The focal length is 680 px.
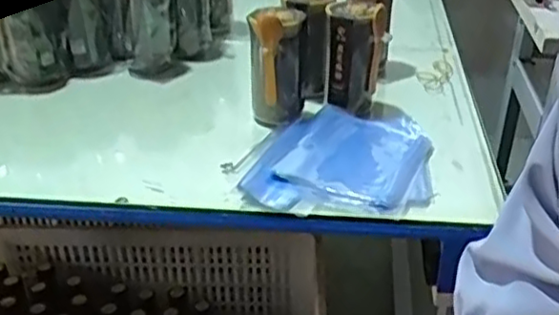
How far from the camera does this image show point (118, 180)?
3.621 ft

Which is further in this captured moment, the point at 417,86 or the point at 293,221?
the point at 417,86

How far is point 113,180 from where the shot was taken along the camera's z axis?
1096mm

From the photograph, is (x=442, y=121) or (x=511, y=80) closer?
(x=442, y=121)

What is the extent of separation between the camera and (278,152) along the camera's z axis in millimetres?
747

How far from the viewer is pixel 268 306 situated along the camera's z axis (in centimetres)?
123.9

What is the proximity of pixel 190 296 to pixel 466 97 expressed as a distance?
0.57m

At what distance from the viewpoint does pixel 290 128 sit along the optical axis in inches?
31.32

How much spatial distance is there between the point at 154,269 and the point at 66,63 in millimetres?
403

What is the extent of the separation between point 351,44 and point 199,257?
552 millimetres

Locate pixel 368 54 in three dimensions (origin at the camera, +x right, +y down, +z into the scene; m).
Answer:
(0.107, -0.123, 0.813)

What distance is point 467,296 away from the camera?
502 millimetres

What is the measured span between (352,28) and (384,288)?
663 millimetres

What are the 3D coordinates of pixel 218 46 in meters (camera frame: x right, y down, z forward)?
(-0.094, -0.172, 1.066)

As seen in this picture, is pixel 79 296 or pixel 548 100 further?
pixel 79 296

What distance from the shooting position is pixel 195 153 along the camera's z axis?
104.4cm

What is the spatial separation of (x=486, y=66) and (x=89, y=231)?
99.4 centimetres

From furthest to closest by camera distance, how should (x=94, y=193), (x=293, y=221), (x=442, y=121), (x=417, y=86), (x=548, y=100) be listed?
(x=94, y=193), (x=417, y=86), (x=442, y=121), (x=548, y=100), (x=293, y=221)

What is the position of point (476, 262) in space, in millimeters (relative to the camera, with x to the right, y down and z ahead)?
(152, 82, 518)

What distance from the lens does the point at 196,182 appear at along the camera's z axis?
1054 millimetres

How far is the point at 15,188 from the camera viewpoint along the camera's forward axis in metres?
1.03

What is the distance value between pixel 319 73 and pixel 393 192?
27.2 centimetres

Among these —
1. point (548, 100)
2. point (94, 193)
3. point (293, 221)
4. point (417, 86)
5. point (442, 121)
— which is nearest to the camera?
point (293, 221)
